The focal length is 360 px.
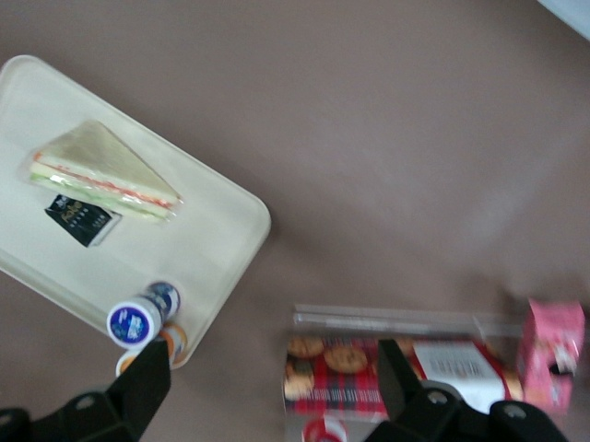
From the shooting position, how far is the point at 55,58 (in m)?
0.44

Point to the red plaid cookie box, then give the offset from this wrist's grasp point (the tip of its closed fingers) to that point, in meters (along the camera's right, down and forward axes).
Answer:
(345, 378), offset (0.057, 0.107, 0.205)

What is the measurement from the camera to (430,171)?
1.422ft

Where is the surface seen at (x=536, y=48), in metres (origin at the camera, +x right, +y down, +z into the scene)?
(0.276, -0.201, 0.408)

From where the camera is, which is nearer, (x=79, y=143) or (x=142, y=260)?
(x=79, y=143)

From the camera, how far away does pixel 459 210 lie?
0.44 meters

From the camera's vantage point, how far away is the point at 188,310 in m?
0.47

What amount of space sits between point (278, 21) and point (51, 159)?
0.961ft

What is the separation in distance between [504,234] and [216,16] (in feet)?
1.45

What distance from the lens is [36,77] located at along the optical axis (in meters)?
0.44

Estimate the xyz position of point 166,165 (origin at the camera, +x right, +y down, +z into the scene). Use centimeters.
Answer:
(-16.7, -7.1, 44.7)

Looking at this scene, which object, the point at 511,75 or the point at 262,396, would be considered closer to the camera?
the point at 511,75

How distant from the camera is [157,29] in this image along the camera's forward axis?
16.75 inches

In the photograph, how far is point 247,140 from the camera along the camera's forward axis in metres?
0.44

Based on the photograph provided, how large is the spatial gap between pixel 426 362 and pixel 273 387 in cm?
21.2

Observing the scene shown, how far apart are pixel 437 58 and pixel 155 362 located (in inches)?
17.10

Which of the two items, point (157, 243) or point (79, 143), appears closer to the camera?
point (79, 143)

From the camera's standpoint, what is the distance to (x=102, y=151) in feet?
1.36
